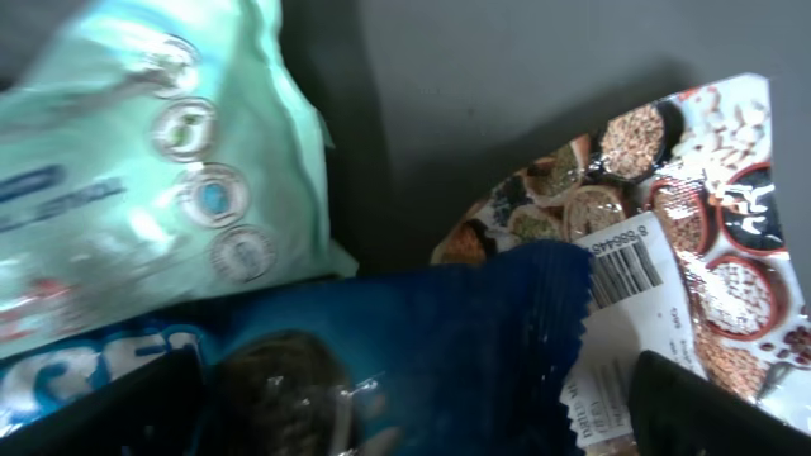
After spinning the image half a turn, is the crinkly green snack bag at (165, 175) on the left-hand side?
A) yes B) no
B

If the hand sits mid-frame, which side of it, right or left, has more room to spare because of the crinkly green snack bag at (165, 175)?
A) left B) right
B

